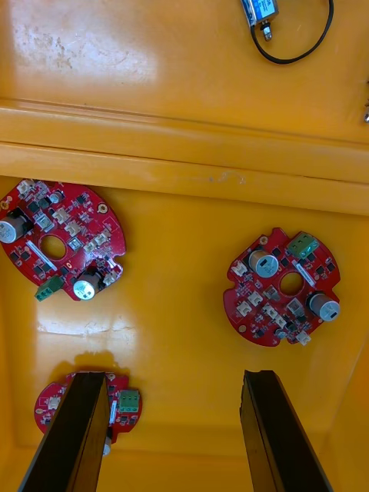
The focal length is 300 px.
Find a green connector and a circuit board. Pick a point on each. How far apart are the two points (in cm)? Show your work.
Green connector: pixel (55, 282), depth: about 21.8 cm
Circuit board: pixel (257, 310), depth: about 22.4 cm
Gap in the image plane: about 14.9 cm
Depth gap = 22.4 - 21.8 = 0.6 cm
Distance = sqrt(gap in the image plane^2 + depth gap^2) = sqrt(14.9^2 + 0.6^2) = 14.9 cm
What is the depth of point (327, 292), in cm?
23.0
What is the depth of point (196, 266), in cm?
22.6
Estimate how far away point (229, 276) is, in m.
0.217
